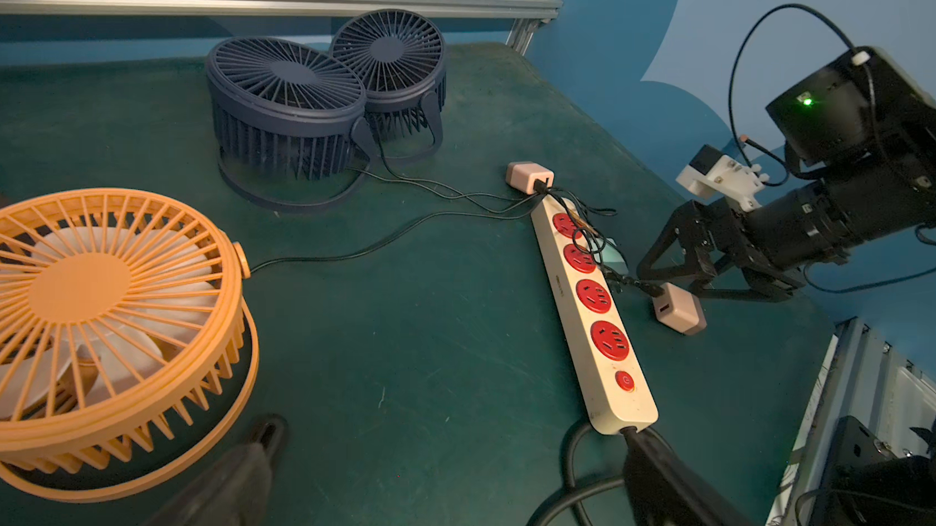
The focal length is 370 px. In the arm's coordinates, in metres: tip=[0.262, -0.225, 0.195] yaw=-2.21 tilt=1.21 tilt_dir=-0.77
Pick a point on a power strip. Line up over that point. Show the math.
Power strip: pixel (615, 391)
Going straight down, the gripper lands at: (355, 522)
Offset right in the image ≈ 0.188 m
Offset up in the image ≈ 0.080 m
Image right, in the arm's axes = (cos(yaw), sin(yaw)) = (cos(-2.21), sin(-2.21)) = (-0.597, -0.803)
Image up, in the arm's axes = (-sin(yaw), cos(yaw)) = (0.803, -0.597)
Move = offset right × image right + offset up × image up = 0.188 × (-0.597, -0.803) + 0.080 × (0.803, -0.597) = (-0.048, -0.199) m
New position = tip + move = (0.262, -0.225) + (-0.048, -0.199) = (0.214, -0.424) m
Distance to move = √((-0.048)² + (-0.199)²) = 0.205 m
Lined up to begin with (within 0.02 m)? 0.205 ≥ 0.02, so no
